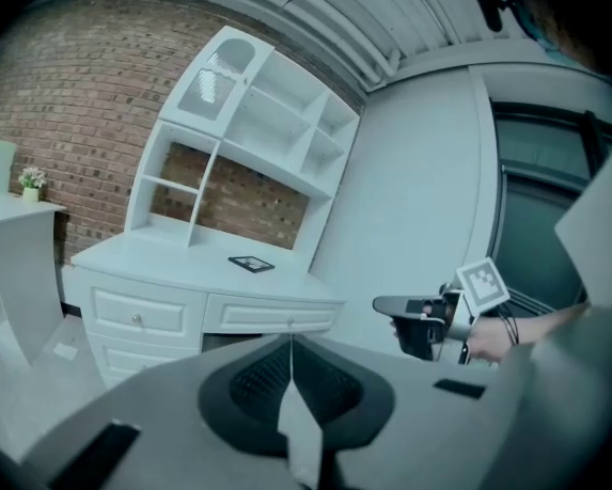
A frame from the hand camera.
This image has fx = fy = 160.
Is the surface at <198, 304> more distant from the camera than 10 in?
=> yep
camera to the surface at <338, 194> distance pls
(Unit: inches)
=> 55.4
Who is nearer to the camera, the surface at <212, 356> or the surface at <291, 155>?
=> surface at <212, 356>
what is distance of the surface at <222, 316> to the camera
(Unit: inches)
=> 16.8
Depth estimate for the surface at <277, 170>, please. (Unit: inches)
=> 32.9
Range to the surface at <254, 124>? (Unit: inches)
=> 33.6
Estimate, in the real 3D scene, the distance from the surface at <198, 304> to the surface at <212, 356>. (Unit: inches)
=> 16.5
